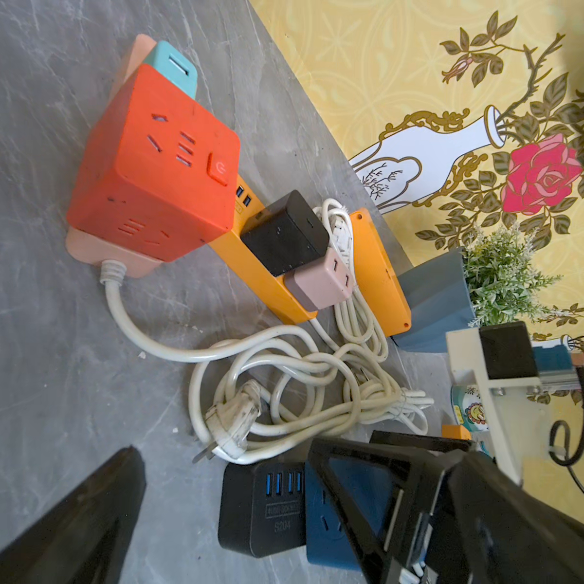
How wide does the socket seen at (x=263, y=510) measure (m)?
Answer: 0.057 m
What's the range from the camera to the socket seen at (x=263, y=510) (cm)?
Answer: 20.5 cm
